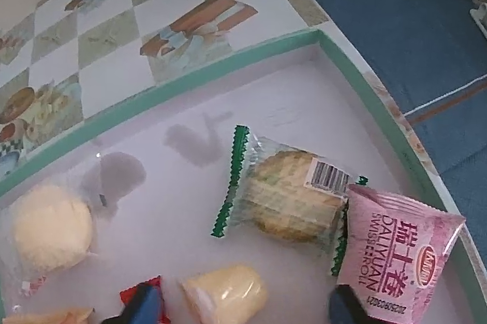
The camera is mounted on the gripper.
[request] If the wrist camera were aimed at the pink swiss roll pack at (396, 248), which way should it pan to aim at the green-edged cracker pack at (287, 196), left or right?
A. right B. left
[reply] B
[request] Printed on a clear overhead transparency and flipped over, which side of the pink swiss roll pack at (396, 248) would the green-edged cracker pack at (287, 196) show up on, left or right?
A. right B. left
[reply] A
